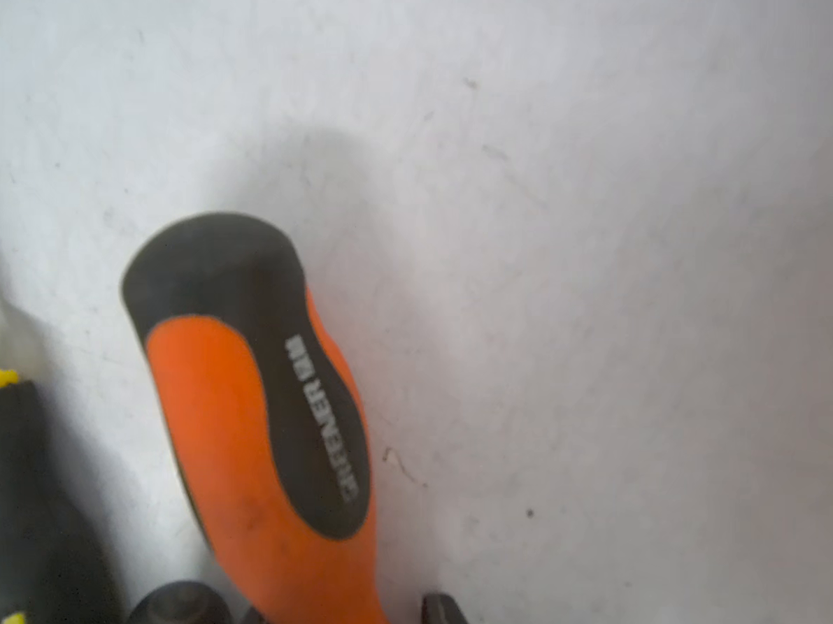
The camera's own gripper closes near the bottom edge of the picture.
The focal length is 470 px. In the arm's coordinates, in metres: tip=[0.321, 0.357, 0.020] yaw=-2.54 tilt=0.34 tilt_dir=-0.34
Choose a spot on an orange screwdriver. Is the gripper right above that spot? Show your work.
Orange screwdriver: pixel (252, 430)
Where the gripper would land: (357, 623)
Error right in the image ≈ -0.009 m
Error up in the image ≈ 0.046 m
Image right, in the arm's axes = (cos(yaw), sin(yaw)) = (cos(-2.54), sin(-2.54)) = (-0.824, -0.566)
Image up, in the arm's axes = (-sin(yaw), cos(yaw)) = (0.566, -0.824)
Move = error right · image right + error up · image up = -0.009 · (-0.824, -0.566) + 0.046 · (0.566, -0.824) = (0.033, -0.033) m
New position = tip + move = (0.321, 0.357) + (0.033, -0.033) = (0.354, 0.324) m
Distance to move = √(0.033² + (-0.033)²) = 0.047 m
Lined up (within 0.02 m)? 0.047 ≥ 0.02, so no
